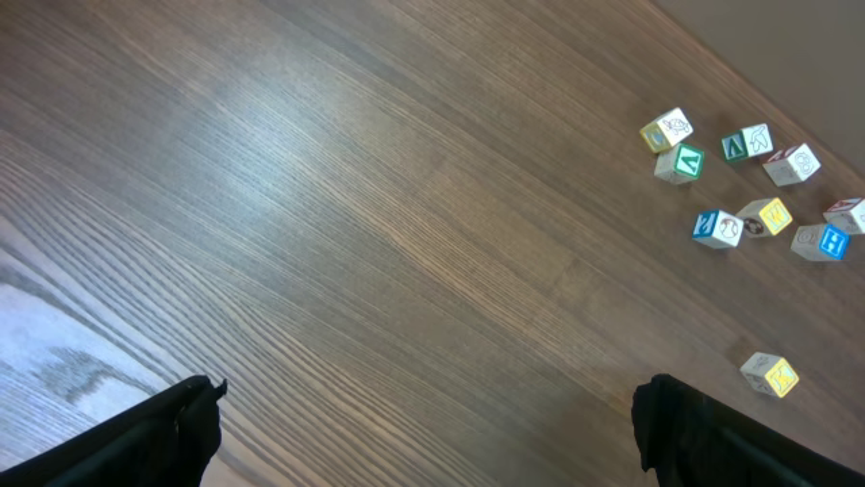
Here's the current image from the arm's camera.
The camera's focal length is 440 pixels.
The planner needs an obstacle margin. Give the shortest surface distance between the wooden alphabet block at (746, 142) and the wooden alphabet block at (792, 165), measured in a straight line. 2.0cm
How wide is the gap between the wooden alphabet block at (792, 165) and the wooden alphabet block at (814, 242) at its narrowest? 4.8cm
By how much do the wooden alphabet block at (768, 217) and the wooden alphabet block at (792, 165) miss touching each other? 3.6cm
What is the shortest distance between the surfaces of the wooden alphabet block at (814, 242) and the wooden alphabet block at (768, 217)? 3.7cm
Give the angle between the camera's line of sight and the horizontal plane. 80°
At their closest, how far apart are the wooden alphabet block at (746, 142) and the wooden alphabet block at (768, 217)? 4.6cm
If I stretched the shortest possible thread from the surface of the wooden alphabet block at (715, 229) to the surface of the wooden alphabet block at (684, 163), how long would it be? 3.6cm
